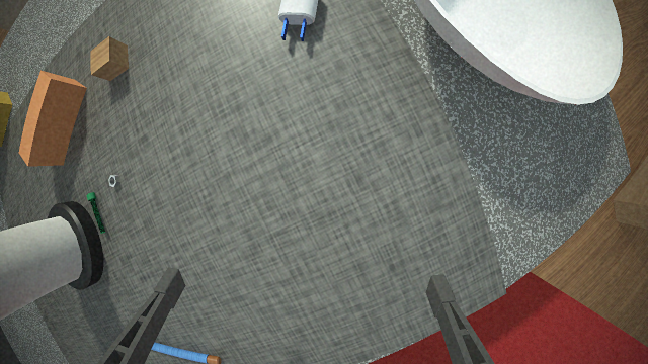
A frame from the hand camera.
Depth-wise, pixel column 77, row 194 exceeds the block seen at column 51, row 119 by 0.036 meters.
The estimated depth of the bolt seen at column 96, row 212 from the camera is 0.187 meters.
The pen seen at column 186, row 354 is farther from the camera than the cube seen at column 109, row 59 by 0.030 meters.
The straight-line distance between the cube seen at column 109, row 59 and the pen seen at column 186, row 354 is 0.258 meters.
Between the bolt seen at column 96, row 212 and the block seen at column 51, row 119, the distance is 0.102 meters.
